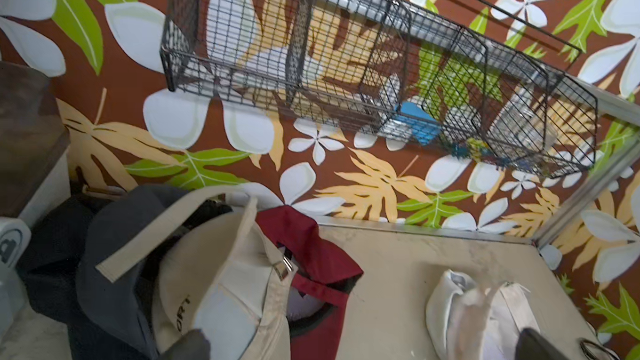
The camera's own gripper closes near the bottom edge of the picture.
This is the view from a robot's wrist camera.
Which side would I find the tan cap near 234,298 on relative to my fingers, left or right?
left

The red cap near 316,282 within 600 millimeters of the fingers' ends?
yes

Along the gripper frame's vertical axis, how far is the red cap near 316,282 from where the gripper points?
down 251 millimeters

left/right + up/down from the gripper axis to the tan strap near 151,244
left 184 millimeters, down 89 millimeters

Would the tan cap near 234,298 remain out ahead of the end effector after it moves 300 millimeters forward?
no

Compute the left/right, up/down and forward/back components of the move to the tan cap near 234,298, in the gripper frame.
left 160 millimeters, down 218 millimeters, forward 217 millimeters

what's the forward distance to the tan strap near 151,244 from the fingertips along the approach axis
about 154 millimeters

